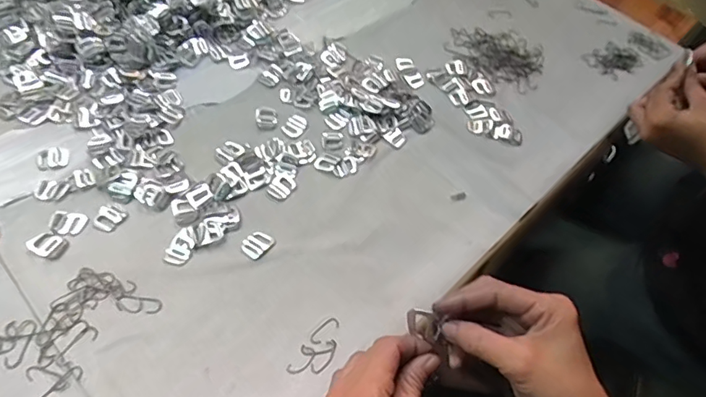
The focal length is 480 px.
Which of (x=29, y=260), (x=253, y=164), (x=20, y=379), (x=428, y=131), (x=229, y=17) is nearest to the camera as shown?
(x=20, y=379)

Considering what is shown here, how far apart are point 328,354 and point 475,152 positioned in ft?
1.07

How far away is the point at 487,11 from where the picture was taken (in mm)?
807

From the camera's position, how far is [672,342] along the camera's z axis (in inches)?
23.88

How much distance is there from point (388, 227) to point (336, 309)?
0.12 metres

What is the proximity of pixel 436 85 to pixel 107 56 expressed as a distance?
0.45 meters

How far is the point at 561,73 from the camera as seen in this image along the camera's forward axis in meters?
0.73

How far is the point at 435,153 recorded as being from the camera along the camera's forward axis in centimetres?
63.0

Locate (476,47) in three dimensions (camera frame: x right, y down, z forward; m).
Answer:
(0.191, -0.234, 0.750)

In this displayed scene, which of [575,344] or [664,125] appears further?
[664,125]

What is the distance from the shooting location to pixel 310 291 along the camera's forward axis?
50.4cm

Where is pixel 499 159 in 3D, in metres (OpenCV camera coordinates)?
(0.188, -0.050, 0.623)

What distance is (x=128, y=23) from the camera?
0.67 meters

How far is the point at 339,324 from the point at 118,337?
0.21m

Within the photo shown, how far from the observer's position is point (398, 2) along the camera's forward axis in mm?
802

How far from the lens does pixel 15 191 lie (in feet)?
1.77

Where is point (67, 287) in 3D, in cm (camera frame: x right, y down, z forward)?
(-28.4, 8.9, 48.1)

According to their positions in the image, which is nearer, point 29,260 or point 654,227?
point 29,260

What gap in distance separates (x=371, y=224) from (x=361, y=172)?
0.07 m

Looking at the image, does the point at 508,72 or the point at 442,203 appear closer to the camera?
the point at 442,203

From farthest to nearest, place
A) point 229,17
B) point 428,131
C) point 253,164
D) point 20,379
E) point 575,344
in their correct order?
point 229,17
point 428,131
point 253,164
point 20,379
point 575,344

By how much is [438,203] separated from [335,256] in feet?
0.47

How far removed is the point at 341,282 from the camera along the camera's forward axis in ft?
1.68
